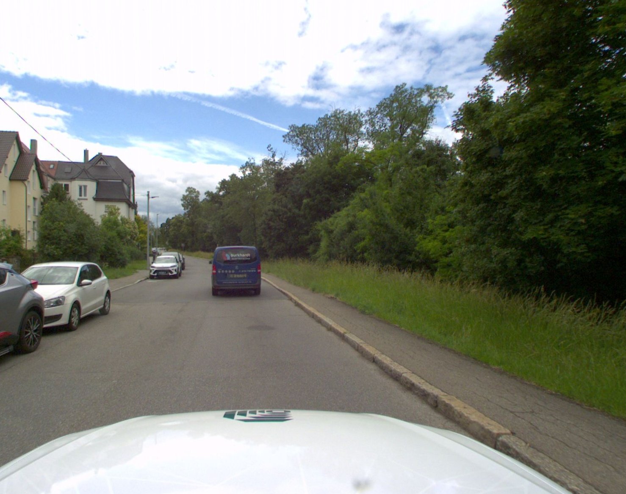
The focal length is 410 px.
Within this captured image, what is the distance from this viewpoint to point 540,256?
32.7ft

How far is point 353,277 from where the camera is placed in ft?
52.5

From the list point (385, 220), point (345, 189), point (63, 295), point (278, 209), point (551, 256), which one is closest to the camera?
point (63, 295)

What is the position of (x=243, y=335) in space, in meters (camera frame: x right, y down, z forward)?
(-1.33, 1.65, 7.58)

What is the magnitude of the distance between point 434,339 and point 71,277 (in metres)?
7.74

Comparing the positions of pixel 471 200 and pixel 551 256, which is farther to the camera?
pixel 471 200

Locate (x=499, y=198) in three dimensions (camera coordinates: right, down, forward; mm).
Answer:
(4255, -1105, 10386)

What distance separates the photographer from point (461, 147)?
1034 centimetres

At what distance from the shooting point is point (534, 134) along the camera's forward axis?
8703mm

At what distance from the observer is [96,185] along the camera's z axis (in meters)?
55.4

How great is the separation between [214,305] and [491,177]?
799 cm

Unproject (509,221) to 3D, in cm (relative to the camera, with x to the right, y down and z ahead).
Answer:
(468, -60, 1091)

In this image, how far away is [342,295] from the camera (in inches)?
561

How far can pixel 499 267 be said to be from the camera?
32.9 feet

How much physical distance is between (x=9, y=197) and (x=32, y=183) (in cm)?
470

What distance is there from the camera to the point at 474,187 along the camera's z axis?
416 inches

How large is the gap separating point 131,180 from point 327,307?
210 ft

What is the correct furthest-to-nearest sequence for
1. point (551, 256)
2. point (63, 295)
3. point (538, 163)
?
point (551, 256) → point (538, 163) → point (63, 295)

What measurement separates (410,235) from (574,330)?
11.0 m

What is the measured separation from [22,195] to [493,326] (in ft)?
158

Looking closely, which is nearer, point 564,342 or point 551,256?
point 564,342

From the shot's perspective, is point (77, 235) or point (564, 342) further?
point (77, 235)

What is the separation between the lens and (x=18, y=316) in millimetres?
5638
